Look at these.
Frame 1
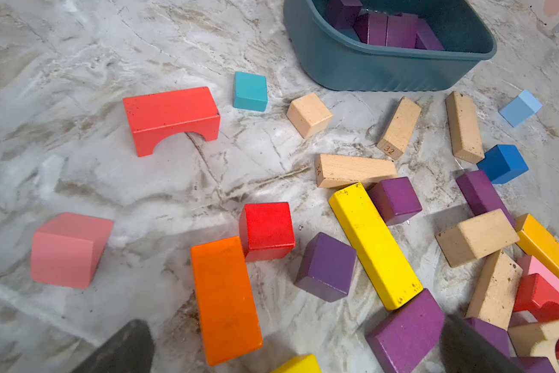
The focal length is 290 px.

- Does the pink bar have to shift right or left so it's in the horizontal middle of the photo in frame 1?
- Left.
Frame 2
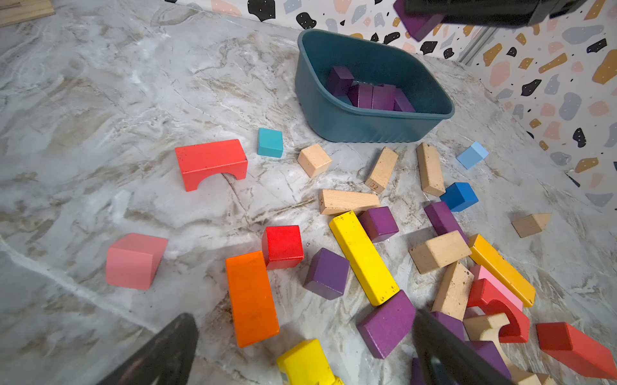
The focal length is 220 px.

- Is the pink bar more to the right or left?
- Right.
